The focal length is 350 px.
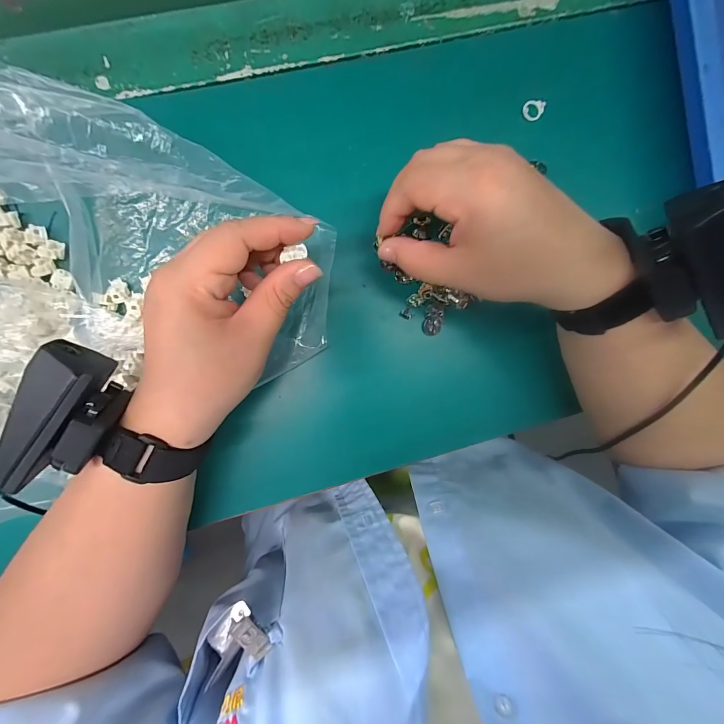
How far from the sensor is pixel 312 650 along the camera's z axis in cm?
18.0

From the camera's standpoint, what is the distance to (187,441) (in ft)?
0.604

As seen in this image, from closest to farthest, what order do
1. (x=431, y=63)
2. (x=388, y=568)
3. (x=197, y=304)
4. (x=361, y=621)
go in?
1. (x=197, y=304)
2. (x=361, y=621)
3. (x=388, y=568)
4. (x=431, y=63)

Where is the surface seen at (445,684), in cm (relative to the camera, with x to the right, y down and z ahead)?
(4.2, 16.0, 17.3)

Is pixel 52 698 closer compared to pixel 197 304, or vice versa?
pixel 197 304

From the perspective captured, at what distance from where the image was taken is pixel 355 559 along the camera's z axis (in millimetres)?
217

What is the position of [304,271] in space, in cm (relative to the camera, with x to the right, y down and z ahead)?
(-3.0, -4.7, 18.3)

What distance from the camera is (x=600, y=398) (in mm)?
251

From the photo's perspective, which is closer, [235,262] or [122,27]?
[235,262]

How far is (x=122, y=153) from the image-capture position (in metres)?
0.191

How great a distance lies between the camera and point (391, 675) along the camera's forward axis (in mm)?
169

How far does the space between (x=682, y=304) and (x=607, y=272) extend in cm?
3.7

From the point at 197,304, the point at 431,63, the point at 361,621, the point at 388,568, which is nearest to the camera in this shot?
the point at 197,304

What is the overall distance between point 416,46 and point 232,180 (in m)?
0.175

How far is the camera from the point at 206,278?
0.159m

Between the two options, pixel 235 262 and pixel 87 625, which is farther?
pixel 87 625

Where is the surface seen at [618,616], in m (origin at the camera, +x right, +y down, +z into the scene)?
(0.121, 0.121, 0.165)

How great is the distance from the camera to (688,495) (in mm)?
220

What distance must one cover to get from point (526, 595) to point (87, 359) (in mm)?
253

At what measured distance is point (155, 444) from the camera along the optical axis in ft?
0.594

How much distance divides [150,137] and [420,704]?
0.992 ft

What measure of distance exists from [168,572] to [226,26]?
0.377 m

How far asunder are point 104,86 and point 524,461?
1.411 feet
